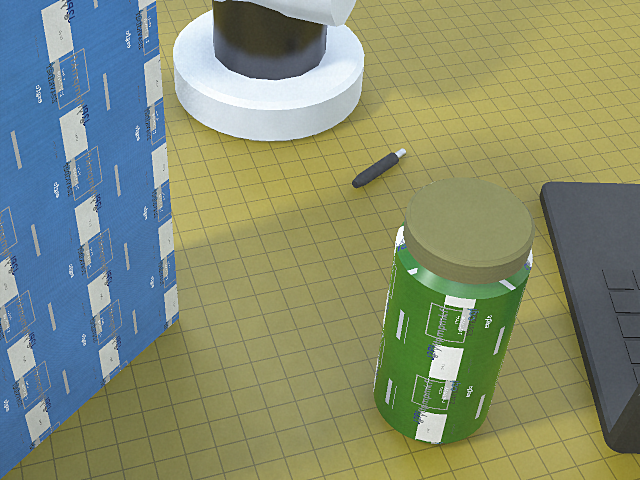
Operator: Which is closest to the camera between the plug at (x=378, y=168) and the jar at (x=451, y=307)?
Robot: The jar
Operator: Could you estimate how much farther the spot at pixel (x=321, y=50) is from the camera than the spot at pixel (x=84, y=95)? A rough figure will do.
Robot: 29 cm
Operator: How far does the camera sit from the spot at pixel (x=180, y=246)? A rough figure will do.
Robot: 61 cm
Operator: Is the spot at pixel (x=347, y=42) in front of the spot at pixel (x=99, y=264), as seen from the camera?
Robot: No
Operator: how far between the jar at (x=451, y=307) and the plug at (x=378, y=168)
A rough figure will do.
Robot: 24 cm
Operator: Please verify whether the lens is less than 39 cm from the spot at pixel (x=442, y=438).
Robot: No
Operator: Between the spot at pixel (x=591, y=356) and the spot at pixel (x=442, y=438), what's the distance? A rough figure will do.
Robot: 11 cm
Operator: So how far away from us is the spot at pixel (x=591, y=356) in this picture? A rough figure will do.
Robot: 55 cm
